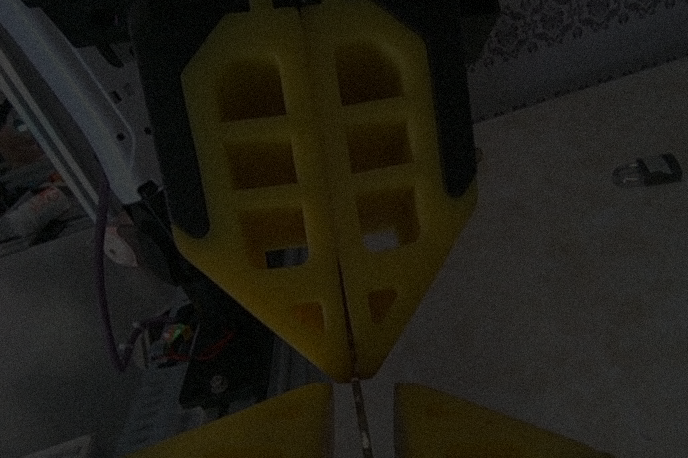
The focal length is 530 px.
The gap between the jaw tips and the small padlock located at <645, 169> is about 43.1 centimetres.
